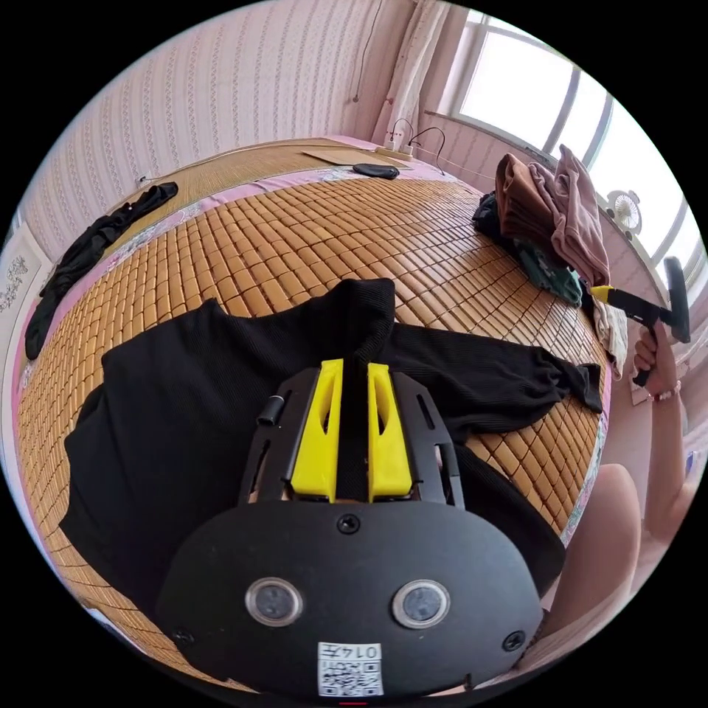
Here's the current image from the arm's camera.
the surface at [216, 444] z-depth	160 millimetres
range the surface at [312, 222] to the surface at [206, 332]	283 millimetres
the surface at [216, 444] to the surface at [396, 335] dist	220 millimetres
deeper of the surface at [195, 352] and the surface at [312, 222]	The surface at [312, 222]
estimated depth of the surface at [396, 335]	235 millimetres
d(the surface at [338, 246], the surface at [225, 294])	191 millimetres
